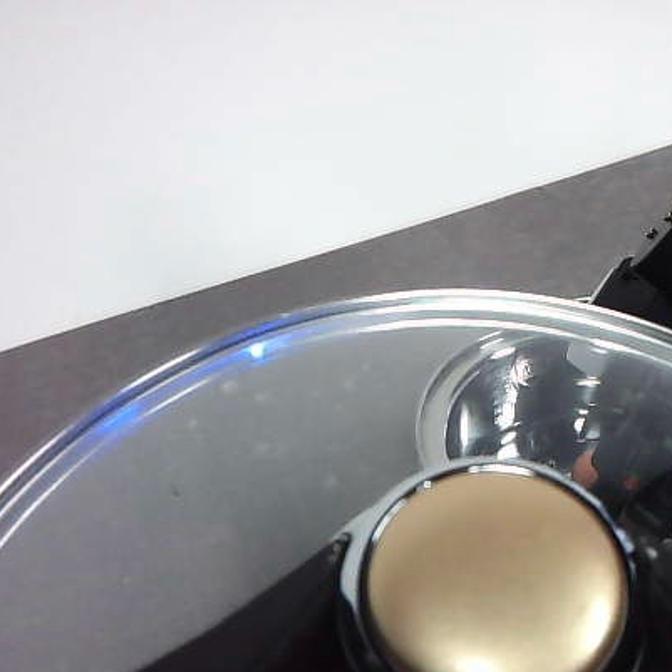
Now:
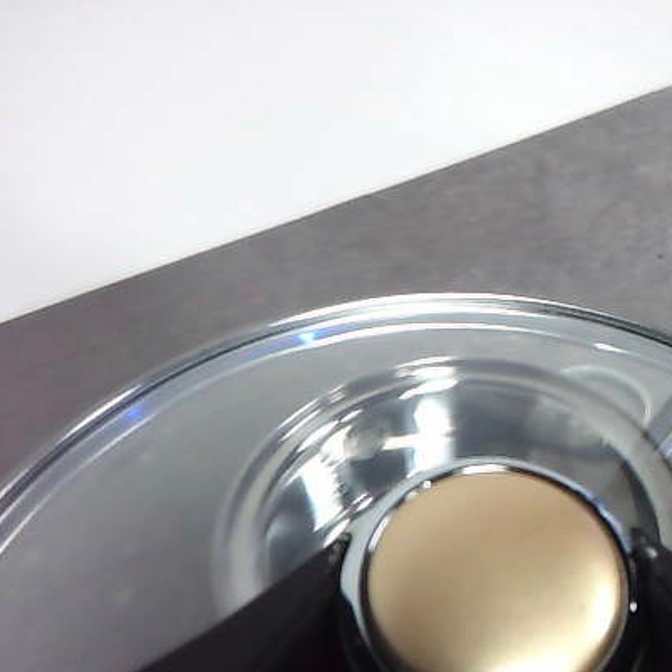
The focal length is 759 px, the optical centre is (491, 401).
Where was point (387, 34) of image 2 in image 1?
[568, 43]
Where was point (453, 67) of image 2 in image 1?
[624, 73]
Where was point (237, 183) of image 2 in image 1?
[429, 173]
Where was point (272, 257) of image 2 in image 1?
[453, 237]
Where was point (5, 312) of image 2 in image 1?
[242, 272]
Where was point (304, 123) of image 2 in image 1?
[489, 121]
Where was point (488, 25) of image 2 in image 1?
[659, 35]
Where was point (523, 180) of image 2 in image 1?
out of view
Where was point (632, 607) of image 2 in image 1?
on the gripper
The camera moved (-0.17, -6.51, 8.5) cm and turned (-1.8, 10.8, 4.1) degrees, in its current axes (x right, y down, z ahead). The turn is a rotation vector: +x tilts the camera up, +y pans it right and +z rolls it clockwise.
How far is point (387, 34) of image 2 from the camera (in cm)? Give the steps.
Match in image 1: (568, 43)
Lens distortion: small
Without the rotation = (568, 43) rotated by (1.8, -10.8, -4.1) degrees = (398, 13)
Parallax in y = 13 - 34 = -21 px
Pixels from centre = 13 - 401 = -388 px
Depth = (focal length × move down - pixels from centre × move ahead) / parallax = (759 × (-6.51) - (-388) × 8.5) / (-21) = (-4941.09 - (-3298)) / (-21) = -1643.09 / (-21) = 78.2 cm
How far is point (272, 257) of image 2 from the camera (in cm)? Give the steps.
Match in image 1: (453, 237)
Lens distortion: small
Without the rotation = (453, 237) rotated by (1.8, -10.8, -4.1) degrees = (293, 215)
Parallax in y = 215 - 257 = -42 px
Pixels from centre = 215 - 401 = -186 px
Depth = (focal length × move down - pixels from centre × move ahead) / parallax = (759 × (-6.51) - (-186) × 8.5) / (-42) = (-4941.09 - (-1581)) / (-42) = -3360.09 / (-42) = 80.0 cm
